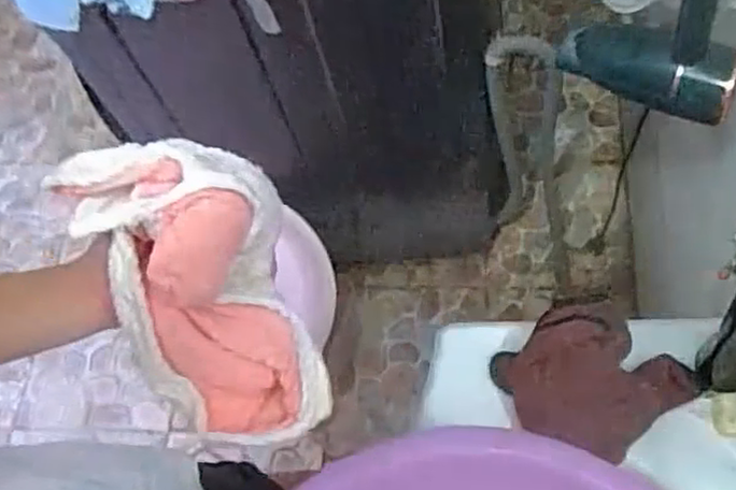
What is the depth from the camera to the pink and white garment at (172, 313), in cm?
45.1
